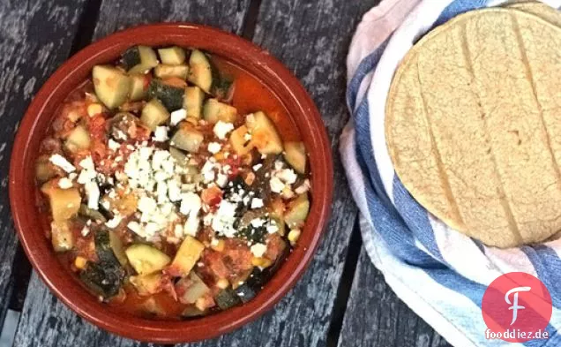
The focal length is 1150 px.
How big is the zucchini chunk at (146, 259) along its longest side? Give it in centimetres.

That's around 2.9 centimeters.

Before I do anything, I need to know how wide the terracotta bowl is. Give it in centimetres.

I'd say 20.9 centimeters.

Is the vegetable stew small enough across to fit a 9 centimeters opening? True or false?

false

